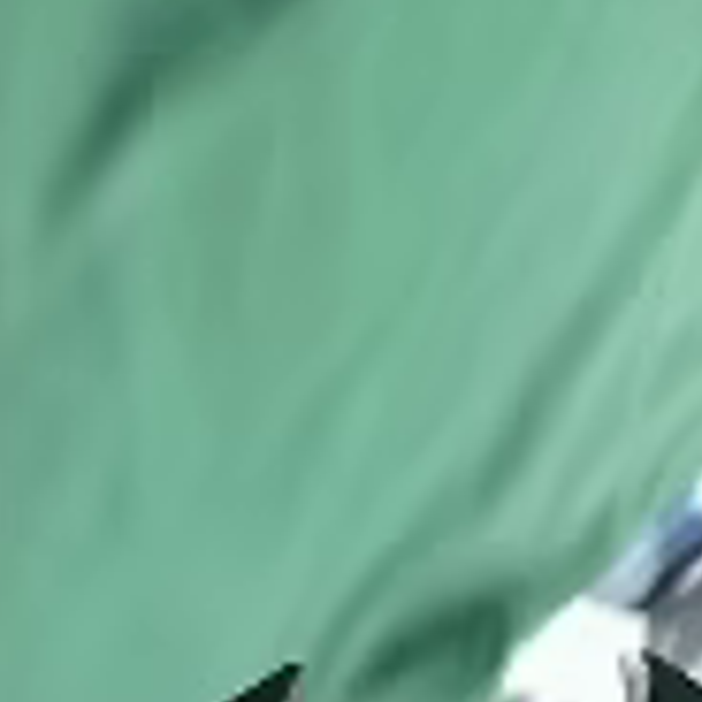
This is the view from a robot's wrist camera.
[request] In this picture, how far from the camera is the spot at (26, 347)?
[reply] approx. 29.2 cm
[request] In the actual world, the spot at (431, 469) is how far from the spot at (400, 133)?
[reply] approx. 9.8 cm
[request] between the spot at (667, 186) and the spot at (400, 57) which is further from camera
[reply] the spot at (667, 186)
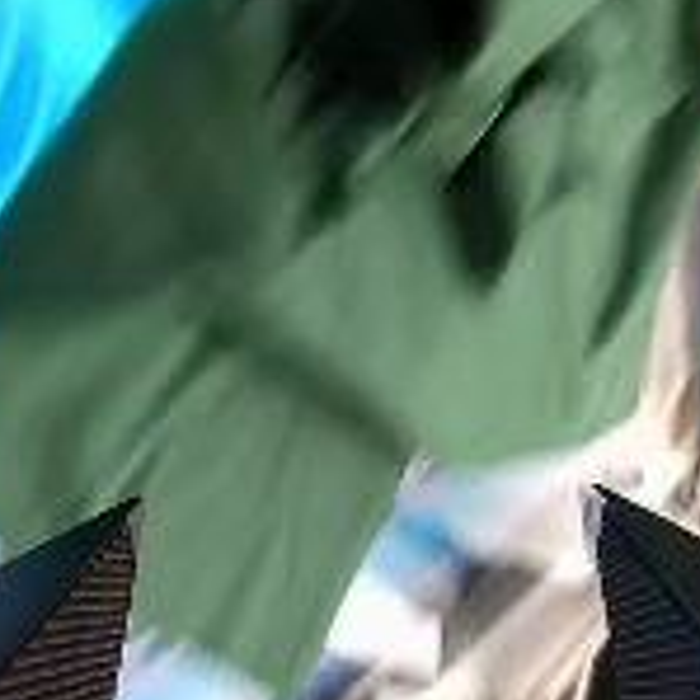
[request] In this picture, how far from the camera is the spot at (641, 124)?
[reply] approx. 60.6 cm
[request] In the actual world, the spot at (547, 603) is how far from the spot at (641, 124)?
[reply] approx. 35.0 cm
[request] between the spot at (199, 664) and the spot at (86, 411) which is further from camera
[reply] the spot at (199, 664)
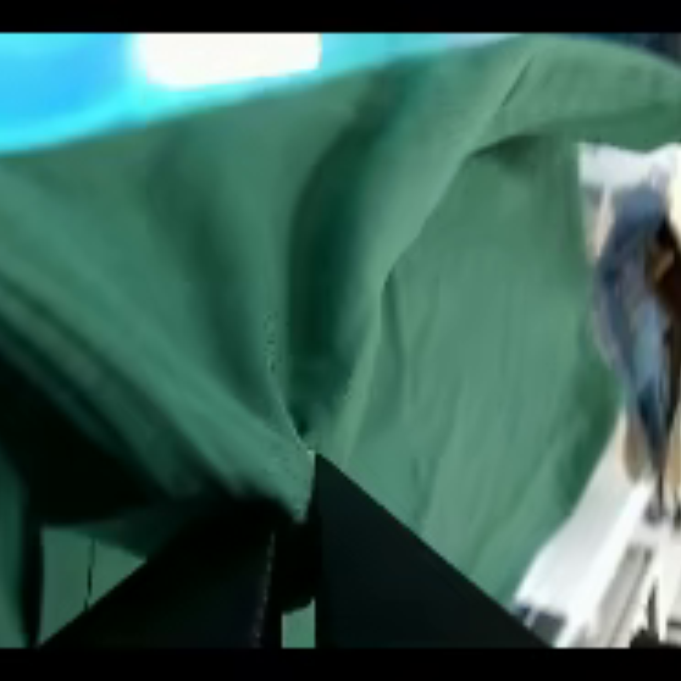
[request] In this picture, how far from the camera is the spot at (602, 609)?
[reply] approx. 83.5 cm
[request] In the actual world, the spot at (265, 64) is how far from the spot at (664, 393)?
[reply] approx. 74.9 cm
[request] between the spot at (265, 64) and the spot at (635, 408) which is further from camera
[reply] the spot at (635, 408)
